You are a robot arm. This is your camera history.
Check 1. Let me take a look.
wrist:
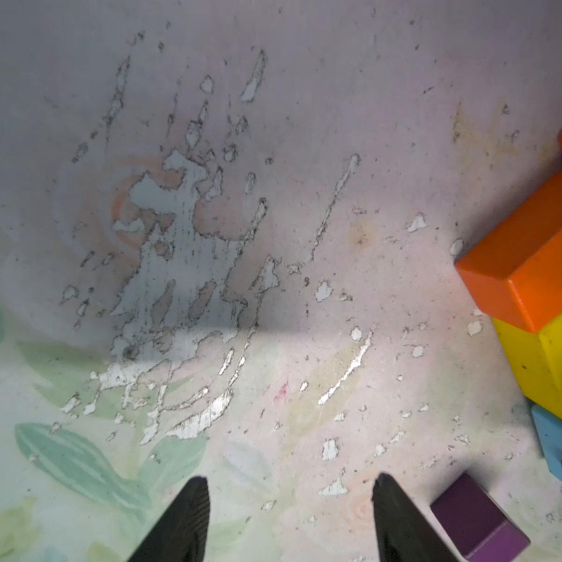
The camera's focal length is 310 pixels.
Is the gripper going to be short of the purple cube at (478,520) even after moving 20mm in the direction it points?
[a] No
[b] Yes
[b] Yes

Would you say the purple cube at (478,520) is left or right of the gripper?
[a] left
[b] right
[b] right

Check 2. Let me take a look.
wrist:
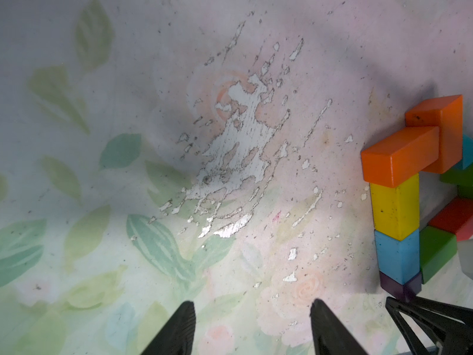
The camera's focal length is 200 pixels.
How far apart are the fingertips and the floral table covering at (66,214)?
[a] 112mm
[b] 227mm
[a] 112mm

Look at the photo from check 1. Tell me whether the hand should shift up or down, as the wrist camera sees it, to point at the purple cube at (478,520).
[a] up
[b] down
[b] down

